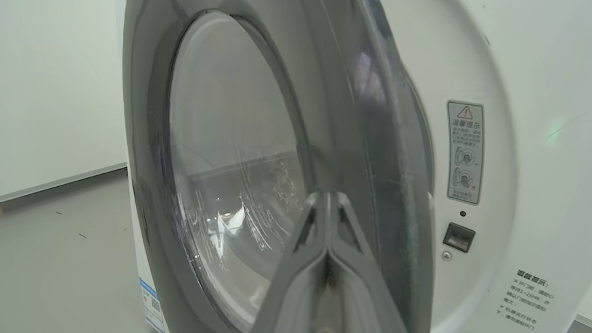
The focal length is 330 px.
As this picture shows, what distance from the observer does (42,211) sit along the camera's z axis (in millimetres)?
1007

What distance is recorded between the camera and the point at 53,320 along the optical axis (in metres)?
0.657

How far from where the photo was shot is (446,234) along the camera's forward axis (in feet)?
0.875

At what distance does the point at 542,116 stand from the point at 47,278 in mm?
960

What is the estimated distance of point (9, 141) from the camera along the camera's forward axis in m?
0.891

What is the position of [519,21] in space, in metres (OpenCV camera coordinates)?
(0.138, -0.090, 0.204)

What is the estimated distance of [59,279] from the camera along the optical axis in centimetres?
76.6

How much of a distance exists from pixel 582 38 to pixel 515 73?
38mm

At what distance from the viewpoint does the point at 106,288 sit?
753 millimetres

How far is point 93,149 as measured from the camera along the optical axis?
3.537 ft

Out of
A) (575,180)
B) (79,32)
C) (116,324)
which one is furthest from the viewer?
(79,32)

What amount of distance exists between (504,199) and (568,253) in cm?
5.6

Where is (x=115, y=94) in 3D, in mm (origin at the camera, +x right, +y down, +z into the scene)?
(-554, -221, 1072)

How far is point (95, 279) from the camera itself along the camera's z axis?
77.8 centimetres

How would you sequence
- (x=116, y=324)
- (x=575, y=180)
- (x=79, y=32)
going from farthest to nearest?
(x=79, y=32) → (x=116, y=324) → (x=575, y=180)

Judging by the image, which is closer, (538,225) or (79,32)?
(538,225)

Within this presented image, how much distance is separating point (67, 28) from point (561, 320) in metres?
1.139

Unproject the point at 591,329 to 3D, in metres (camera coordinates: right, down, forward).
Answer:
(0.760, 0.416, 0.761)

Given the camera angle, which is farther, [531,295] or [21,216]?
[21,216]

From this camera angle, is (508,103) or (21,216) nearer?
(508,103)

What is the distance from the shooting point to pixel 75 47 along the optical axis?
0.934 metres

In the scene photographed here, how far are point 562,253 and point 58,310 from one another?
85.8 cm

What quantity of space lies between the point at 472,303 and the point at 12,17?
1.073m
